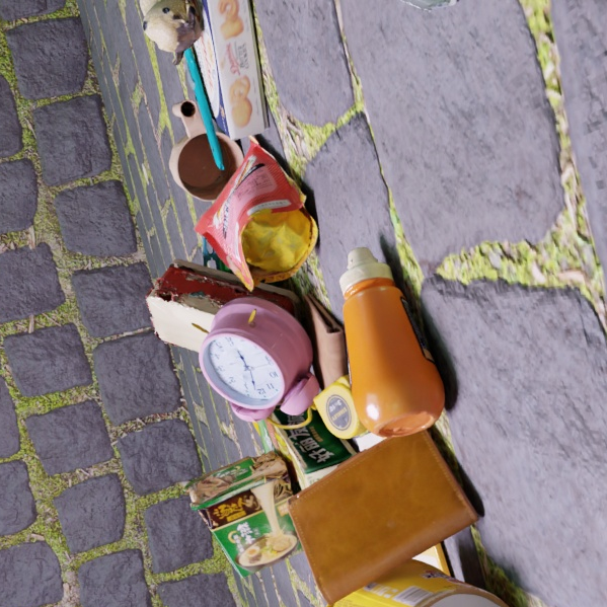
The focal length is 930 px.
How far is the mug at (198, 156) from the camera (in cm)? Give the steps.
Edges: (173, 106), (237, 170)
Real size ≈ 11.2 cm
Size in the image = √((237 - 173)² + (170 - 106)²) = 91 px
Depth = focal length × real size / size in the image = 930 × 11.2 / 91 = 114.5 cm
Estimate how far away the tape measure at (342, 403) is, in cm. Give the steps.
Edges: (331, 383), (352, 438)
Real size ≈ 5.7 cm
Size in the image = √((352 - 331)² + (438 - 383)²) = 59 px
Depth = focal length × real size / size in the image = 930 × 5.7 / 59 = 89.8 cm
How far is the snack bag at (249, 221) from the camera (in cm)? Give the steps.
Edges: (224, 185), (303, 264)
Real size ≈ 11.6 cm
Size in the image = √((303 - 224)² + (264 - 185)²) = 112 px
Depth = focal length × real size / size in the image = 930 × 11.6 / 112 = 96.3 cm
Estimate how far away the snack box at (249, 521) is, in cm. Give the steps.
Edges: (230, 464), (273, 563)
Real size ≈ 12.3 cm
Size in the image = √((273 - 230)² + (563 - 464)²) = 108 px
Depth = focal length × real size / size in the image = 930 × 12.3 / 108 = 105.9 cm
